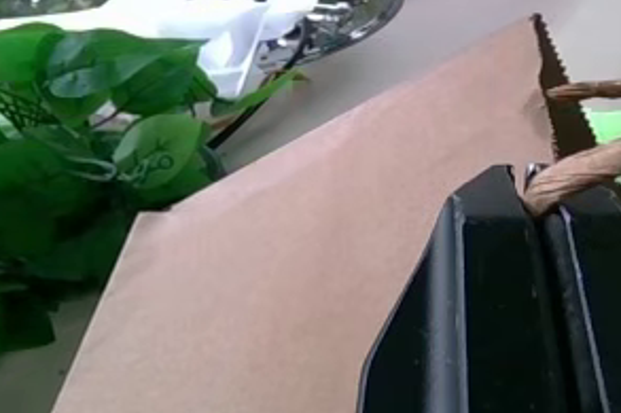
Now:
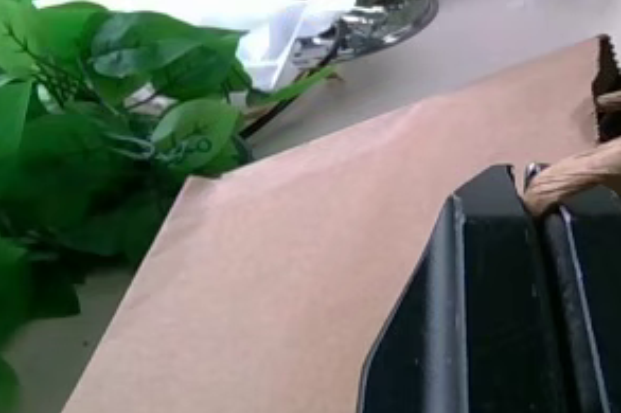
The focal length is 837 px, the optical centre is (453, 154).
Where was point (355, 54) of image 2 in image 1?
[321, 52]
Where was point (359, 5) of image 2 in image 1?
[322, 2]
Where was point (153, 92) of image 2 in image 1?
[115, 109]
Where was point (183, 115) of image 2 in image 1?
[144, 132]
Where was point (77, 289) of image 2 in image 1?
[51, 316]
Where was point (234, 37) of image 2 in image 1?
[193, 46]
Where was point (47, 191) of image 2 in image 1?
[10, 221]
